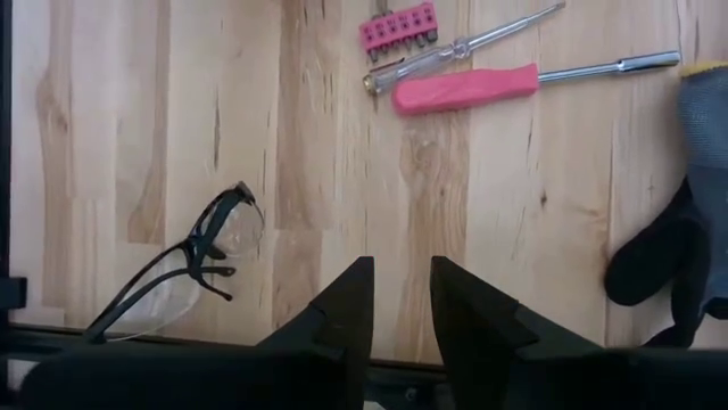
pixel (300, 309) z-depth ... 259 mm
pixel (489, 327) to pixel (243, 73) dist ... 253 mm
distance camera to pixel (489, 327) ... 66 mm
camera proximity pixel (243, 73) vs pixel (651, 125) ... pixel (651, 125)
